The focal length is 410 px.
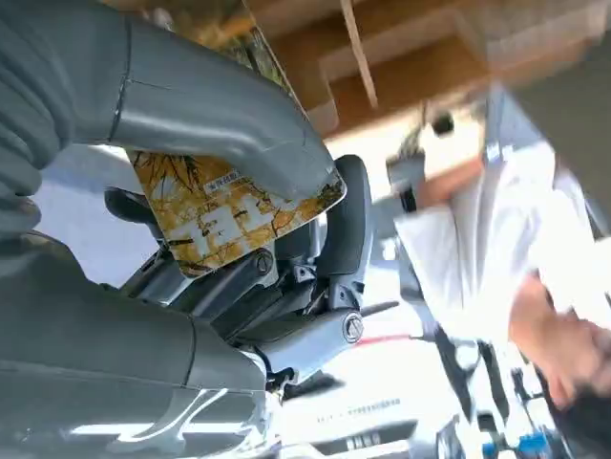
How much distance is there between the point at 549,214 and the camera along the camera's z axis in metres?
0.749

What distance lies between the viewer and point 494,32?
177 mm

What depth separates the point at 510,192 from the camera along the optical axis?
750mm

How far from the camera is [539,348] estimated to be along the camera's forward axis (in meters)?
0.656

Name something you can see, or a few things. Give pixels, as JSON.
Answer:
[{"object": "yellow patterned card", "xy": [226, 211]}]

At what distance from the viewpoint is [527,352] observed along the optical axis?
2.212ft

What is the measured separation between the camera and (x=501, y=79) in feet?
0.654

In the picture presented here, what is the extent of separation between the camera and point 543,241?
2.421ft

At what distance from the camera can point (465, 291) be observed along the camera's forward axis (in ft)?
2.456
